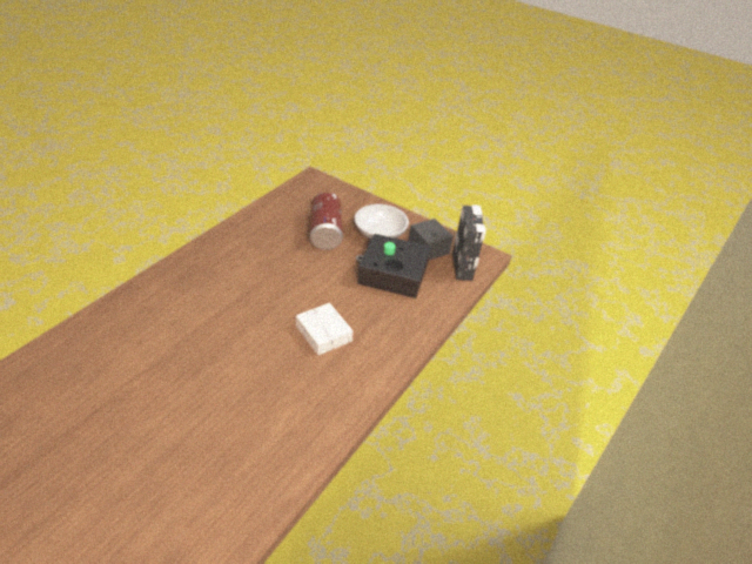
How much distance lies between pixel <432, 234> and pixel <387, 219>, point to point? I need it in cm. 13 cm
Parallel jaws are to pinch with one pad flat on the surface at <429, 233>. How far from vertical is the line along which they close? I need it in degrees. 1°
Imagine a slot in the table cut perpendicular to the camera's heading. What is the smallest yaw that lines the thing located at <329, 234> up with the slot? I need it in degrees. 86°
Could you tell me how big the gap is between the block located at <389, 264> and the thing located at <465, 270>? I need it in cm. 5 cm
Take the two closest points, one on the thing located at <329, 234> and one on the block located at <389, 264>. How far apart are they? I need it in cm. 6 cm
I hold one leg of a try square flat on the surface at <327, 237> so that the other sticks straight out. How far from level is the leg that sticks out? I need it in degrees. 0°
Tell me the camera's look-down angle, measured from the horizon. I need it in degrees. 41°
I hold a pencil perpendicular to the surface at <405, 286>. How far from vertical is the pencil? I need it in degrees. 90°
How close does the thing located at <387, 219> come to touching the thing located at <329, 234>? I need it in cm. 3 cm
